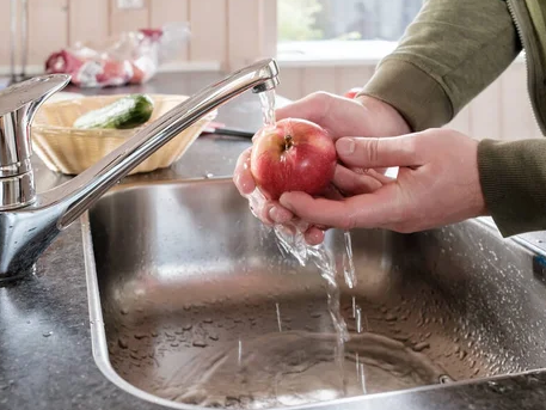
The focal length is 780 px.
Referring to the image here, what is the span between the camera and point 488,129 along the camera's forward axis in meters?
3.09

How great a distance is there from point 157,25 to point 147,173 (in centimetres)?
159

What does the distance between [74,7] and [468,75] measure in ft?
5.95

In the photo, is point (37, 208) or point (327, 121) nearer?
point (37, 208)

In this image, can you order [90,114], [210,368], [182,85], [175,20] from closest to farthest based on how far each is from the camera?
[210,368] < [90,114] < [182,85] < [175,20]

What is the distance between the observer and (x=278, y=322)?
3.50ft

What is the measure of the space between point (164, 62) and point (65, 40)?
35 cm

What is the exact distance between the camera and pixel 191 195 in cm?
118

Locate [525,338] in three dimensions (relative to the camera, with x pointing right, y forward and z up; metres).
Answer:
(0.28, 0.87, -0.15)

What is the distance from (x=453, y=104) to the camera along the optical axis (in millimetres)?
1118

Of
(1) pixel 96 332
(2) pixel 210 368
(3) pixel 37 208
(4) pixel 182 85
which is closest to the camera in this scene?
(1) pixel 96 332

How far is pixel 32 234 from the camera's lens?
29.0 inches

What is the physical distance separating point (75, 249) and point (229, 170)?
0.45 metres

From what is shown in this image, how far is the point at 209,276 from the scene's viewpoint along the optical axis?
3.77 feet

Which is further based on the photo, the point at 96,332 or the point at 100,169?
the point at 100,169

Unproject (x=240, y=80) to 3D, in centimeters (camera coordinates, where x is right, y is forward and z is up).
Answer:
(-3, 74, 12)

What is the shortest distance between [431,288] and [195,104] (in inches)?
18.6

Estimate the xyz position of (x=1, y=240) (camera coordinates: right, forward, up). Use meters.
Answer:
(-0.25, 0.72, -0.03)

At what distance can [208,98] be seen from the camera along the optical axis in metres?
0.75

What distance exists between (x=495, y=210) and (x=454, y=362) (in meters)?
0.27

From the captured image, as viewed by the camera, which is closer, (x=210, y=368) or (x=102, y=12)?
(x=210, y=368)

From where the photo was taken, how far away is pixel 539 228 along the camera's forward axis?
751mm

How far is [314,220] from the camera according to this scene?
81cm
